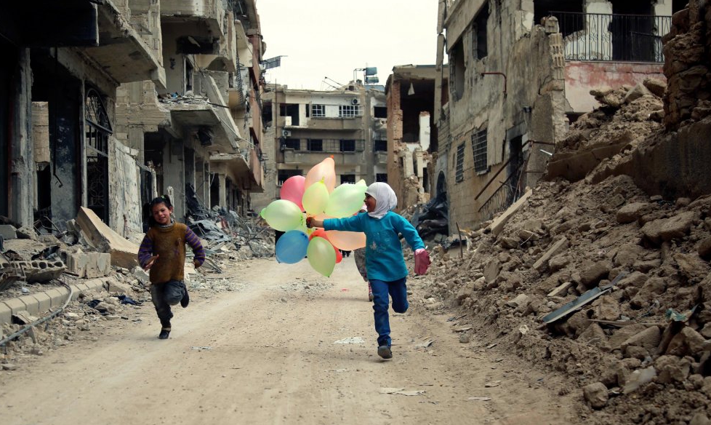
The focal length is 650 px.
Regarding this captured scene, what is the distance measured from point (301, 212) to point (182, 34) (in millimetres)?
17420

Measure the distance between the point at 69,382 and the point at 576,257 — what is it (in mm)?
4859

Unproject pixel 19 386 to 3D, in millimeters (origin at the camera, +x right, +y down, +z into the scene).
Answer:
(-2489, 1283, 4832)

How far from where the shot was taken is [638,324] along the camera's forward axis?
4.65 metres

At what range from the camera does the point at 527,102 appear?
1553 centimetres

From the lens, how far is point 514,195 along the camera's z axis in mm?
15175

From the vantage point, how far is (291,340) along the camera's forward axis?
277 inches

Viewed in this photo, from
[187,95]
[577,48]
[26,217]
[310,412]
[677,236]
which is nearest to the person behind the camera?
[310,412]

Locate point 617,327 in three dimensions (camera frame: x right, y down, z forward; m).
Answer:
(1.96, 0.86, 4.87)

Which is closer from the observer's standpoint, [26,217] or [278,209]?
[278,209]

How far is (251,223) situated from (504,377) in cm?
3183

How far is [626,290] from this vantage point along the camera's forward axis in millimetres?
5236

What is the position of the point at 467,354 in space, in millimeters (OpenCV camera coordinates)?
(1069, 1352, 6207)

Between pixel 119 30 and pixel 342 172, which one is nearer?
pixel 119 30

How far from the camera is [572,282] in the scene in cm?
620

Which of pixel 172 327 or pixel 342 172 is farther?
pixel 342 172

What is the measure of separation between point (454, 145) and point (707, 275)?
18873mm

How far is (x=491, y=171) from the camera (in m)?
18.6

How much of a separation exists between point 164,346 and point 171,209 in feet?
5.29

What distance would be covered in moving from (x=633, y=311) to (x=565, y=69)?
35.0ft

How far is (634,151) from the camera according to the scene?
742 centimetres

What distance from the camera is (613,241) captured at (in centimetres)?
642

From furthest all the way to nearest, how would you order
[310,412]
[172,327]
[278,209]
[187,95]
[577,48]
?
1. [187,95]
2. [577,48]
3. [172,327]
4. [278,209]
5. [310,412]
